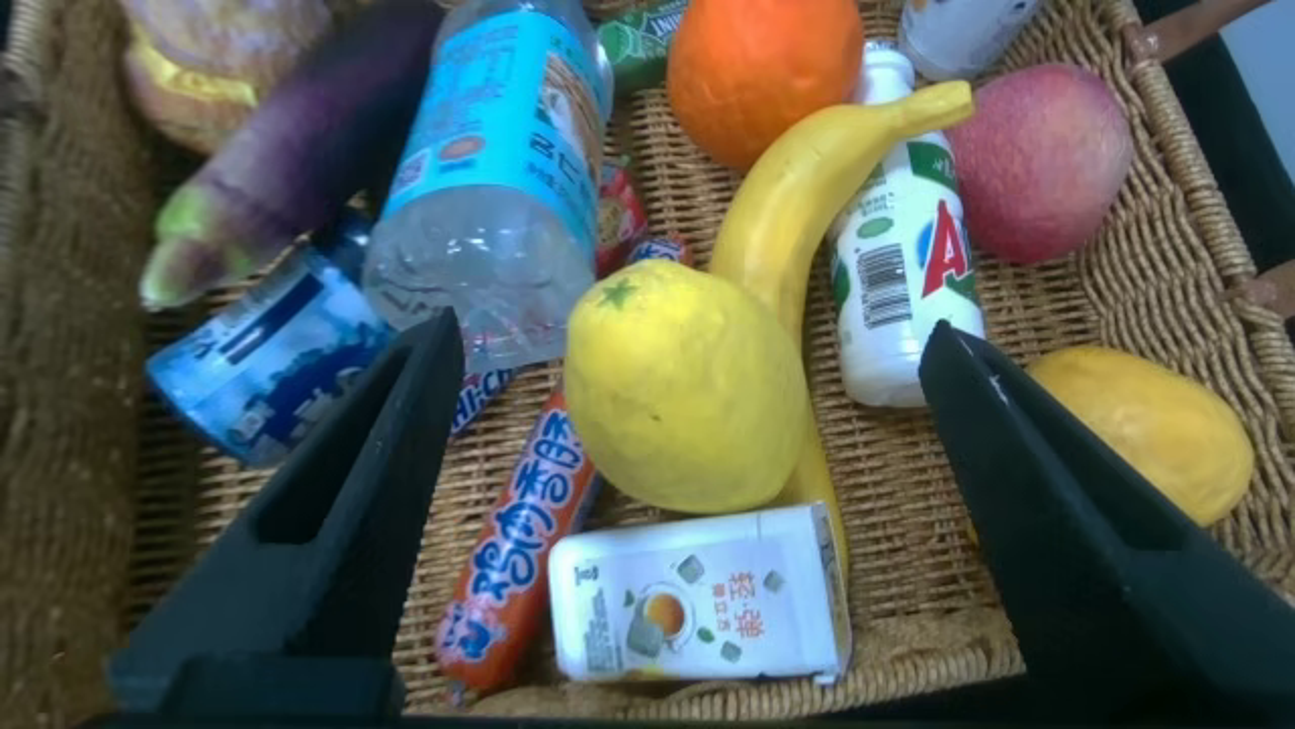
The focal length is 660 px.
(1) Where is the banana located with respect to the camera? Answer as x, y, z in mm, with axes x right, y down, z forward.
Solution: (59, -70, 230)
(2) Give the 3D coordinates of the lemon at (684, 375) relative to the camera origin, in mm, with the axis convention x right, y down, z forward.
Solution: (10, 1, 156)
